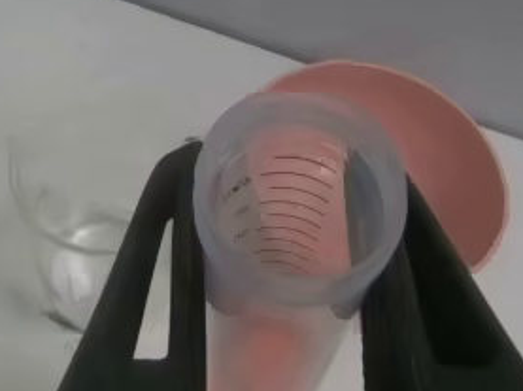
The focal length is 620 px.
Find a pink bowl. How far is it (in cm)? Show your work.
Pixel: (450, 161)
Opposite edges: (321, 63), (505, 222)
Apparent size = sqrt((505 - 321)^2 + (222 - 63)^2) = 243 px
Physical size ≈ 13.5 cm
Distance from the camera = focal length * physical size / apparent size = 620 * 13.5 / 243 = 34.4 cm
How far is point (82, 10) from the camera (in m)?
0.461
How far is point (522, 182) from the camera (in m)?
0.433
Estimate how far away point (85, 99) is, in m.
0.416
